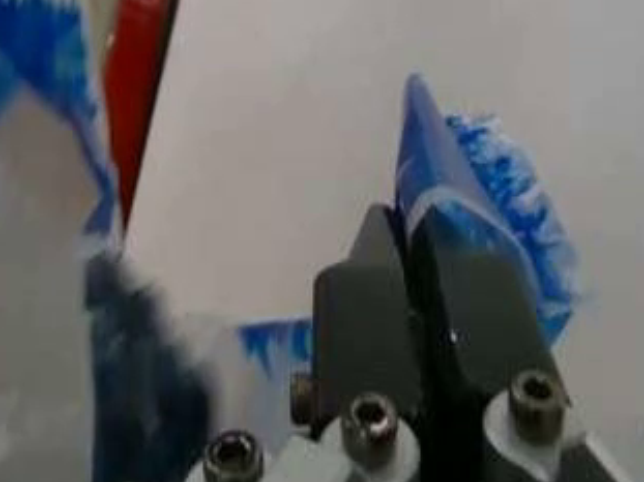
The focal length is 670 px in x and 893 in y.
> Report the depth value at the point at <73, 172>. (in inches)
10.1
> How far is the point at <630, 294> from me, looking through this camera, in inches?
15.4
> When you look at this photo, can you tell me which of the two, the point at <203, 135> or the point at <440, 253>, is positioned farther away from the camera that took it?
point at <203, 135>
> Q: distance between the point at <73, 172> and the point at <632, 108>, in inches?
12.6
> Not the pixel distance, the real one: how far is the point at <266, 205> from the point at <630, 294>, in inches?
15.3
> Checking: how far is the point at <266, 205> from my camera right now, in inches?
27.3
> What's the z-distance of the point at <636, 226> from the camera, in inches?
15.5
> How far is the point at <440, 253> to the point at <636, 226>, in inches?
12.6
